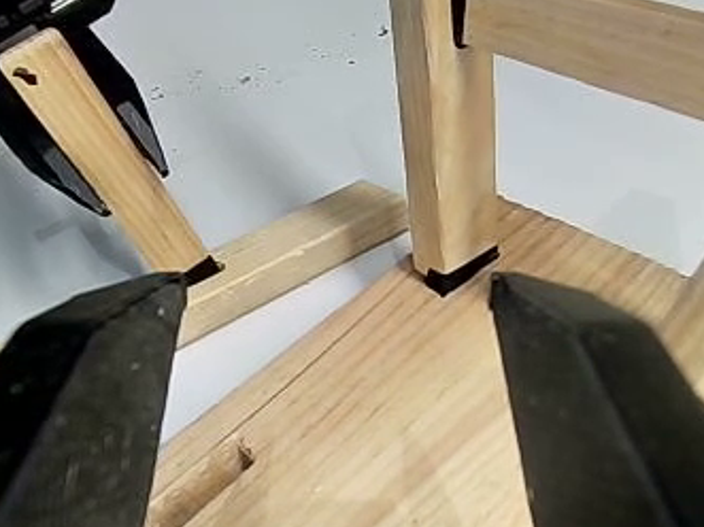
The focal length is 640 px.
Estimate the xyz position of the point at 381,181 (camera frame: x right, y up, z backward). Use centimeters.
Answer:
(1.6, 4.6, -35.8)

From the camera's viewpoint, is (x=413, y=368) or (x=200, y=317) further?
(x=200, y=317)

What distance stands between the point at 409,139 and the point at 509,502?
129mm

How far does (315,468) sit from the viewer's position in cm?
21.8

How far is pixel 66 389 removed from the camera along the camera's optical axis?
0.067 meters

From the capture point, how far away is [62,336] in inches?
2.89

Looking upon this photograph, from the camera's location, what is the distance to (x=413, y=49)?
218mm

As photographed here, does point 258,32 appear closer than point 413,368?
No

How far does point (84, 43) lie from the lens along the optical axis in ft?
0.856

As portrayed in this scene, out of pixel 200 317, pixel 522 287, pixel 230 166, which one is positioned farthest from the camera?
pixel 230 166

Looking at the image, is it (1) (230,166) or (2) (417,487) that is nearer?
(2) (417,487)

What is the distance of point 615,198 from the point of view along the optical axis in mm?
319

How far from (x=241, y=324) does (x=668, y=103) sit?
0.655 feet

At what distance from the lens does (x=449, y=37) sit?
21.5cm

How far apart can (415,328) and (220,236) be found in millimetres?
137

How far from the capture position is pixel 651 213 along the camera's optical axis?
308 mm

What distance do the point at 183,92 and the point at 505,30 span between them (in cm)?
32.6

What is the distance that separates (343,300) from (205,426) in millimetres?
88

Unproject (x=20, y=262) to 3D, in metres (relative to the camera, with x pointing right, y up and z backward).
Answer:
(-0.182, 0.001, -0.358)

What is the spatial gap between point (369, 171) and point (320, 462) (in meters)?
0.191

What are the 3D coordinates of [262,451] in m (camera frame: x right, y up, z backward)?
(-0.031, -0.065, -0.226)

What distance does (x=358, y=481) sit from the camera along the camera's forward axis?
21.1 centimetres

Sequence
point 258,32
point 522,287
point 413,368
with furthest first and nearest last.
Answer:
point 258,32 → point 413,368 → point 522,287
